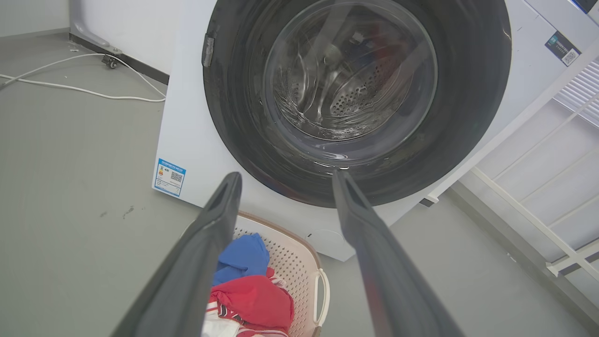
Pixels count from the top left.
Estimate the camera's range to the point at <91, 314>. A rough figure will do.
Answer:
40 cm.
Quick sanity check: the point at <399, 230> more than 210 cm out from the camera? Yes or no?
Answer:
No.
Tell me how far into the scene the point at <57, 57> sits, measured from the camera. A rough figure will do.
Answer:
85 cm.
Which one is closer up, the point at <495, 164> or the point at <191, 90>?
Answer:
The point at <191, 90>.
How far is the point at <79, 188> beyond the point at <258, 142> as seen from the camera? A rough figure will do.
Answer:
9 cm.
